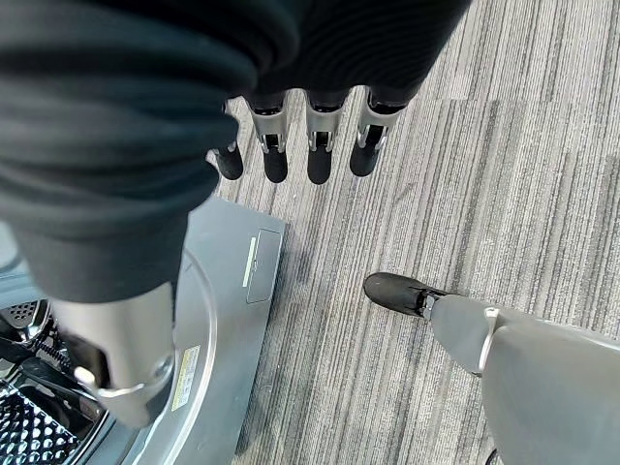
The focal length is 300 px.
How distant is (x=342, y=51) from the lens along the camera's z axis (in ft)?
0.231

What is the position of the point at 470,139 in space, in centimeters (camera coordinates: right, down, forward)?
(31.1, -19.1, 54.4)

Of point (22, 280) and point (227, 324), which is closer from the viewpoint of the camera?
point (22, 280)

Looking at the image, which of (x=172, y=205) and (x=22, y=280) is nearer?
(x=172, y=205)

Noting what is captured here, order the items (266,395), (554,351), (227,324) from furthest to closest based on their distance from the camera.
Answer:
(266,395) → (227,324) → (554,351)

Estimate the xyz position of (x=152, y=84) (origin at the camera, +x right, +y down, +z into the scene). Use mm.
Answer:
(-23, -26, 49)

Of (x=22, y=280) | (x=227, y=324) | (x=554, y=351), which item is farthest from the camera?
(x=227, y=324)

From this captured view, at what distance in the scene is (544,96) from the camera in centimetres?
52.1

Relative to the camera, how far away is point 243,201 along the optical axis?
25.53 inches

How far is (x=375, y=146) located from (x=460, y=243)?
0.449 meters

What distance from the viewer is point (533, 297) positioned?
1.651 ft

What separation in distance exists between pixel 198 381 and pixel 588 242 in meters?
0.640

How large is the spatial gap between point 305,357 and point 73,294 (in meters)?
0.573

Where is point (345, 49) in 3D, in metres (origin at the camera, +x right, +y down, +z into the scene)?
(0.011, -0.045, 0.070)

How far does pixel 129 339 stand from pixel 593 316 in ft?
2.166

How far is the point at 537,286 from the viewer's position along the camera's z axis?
50.3cm

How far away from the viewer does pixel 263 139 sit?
6.12 inches

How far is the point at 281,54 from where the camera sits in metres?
0.064

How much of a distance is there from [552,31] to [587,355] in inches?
26.91

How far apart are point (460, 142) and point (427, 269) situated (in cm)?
23.4

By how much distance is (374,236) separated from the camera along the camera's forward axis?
1.856ft

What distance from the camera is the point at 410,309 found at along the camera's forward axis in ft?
1.672

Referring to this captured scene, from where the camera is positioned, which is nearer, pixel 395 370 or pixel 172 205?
pixel 172 205
